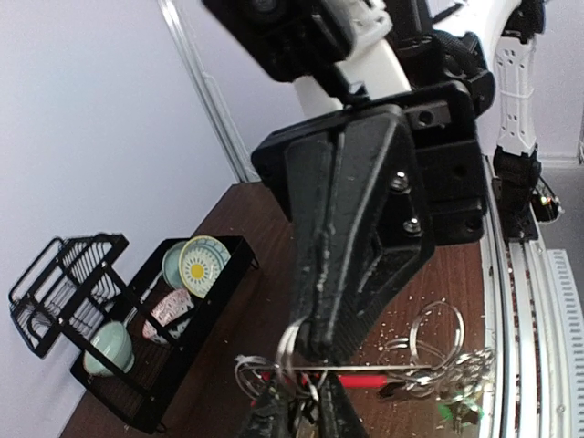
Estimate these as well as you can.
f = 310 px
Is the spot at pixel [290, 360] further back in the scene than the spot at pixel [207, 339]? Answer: no
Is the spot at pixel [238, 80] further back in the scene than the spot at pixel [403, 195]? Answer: yes
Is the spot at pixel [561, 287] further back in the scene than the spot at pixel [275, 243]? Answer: no
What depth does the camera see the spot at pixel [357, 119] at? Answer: 10.5 cm
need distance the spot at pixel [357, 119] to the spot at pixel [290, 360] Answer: 8.3 cm
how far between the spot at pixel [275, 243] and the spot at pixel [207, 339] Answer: 25.6 cm
